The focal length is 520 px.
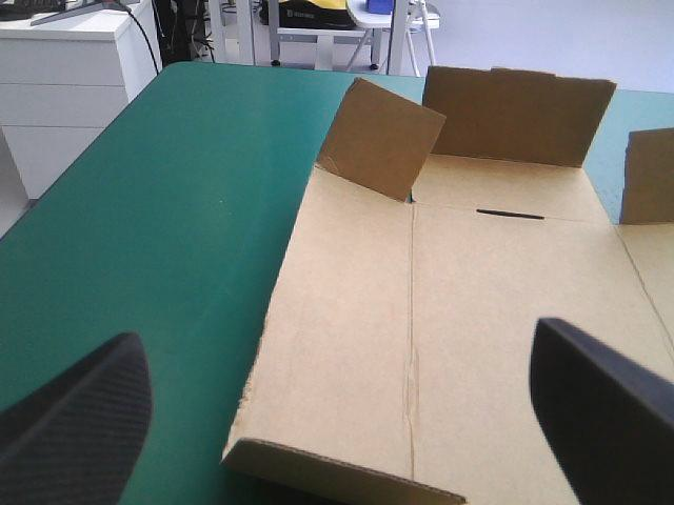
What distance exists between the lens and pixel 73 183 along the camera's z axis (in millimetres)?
485

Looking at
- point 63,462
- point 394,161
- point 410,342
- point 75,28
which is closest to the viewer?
point 63,462

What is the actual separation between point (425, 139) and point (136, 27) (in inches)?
56.20

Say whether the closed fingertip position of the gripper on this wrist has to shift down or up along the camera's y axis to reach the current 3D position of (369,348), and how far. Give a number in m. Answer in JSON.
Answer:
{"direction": "down", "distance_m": 0.046}

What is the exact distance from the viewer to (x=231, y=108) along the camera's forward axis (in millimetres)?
620

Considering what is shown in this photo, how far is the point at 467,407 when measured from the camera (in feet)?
1.028

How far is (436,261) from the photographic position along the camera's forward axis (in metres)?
0.415

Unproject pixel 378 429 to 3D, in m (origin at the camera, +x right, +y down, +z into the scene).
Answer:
(0.025, 0.112, 0.289)

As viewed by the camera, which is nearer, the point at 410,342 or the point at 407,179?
the point at 410,342

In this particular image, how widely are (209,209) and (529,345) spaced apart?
0.280 metres

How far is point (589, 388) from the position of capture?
95mm

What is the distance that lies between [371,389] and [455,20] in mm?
3081

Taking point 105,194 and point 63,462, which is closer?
point 63,462

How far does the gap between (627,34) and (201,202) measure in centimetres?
316.4

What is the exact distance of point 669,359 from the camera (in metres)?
0.347

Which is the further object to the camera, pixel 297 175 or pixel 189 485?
pixel 297 175

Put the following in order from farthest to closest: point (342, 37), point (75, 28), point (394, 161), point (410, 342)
point (342, 37) → point (75, 28) → point (394, 161) → point (410, 342)

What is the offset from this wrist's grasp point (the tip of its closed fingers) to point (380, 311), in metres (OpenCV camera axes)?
(0.031, 0.027, 0.237)

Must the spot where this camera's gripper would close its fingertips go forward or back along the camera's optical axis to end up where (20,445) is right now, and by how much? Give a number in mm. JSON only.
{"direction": "back", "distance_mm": 45}

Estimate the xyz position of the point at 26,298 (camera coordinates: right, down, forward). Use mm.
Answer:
(-215, 51, 371)

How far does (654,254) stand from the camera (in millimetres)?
433

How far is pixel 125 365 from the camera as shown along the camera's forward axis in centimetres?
10.7

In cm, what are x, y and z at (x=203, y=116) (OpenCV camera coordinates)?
(-14.9, -12.8, 60.3)

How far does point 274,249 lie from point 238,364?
0.370 ft

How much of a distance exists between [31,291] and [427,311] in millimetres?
283

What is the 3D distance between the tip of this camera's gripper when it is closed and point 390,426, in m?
0.193

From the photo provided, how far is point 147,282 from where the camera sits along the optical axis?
38.7 centimetres
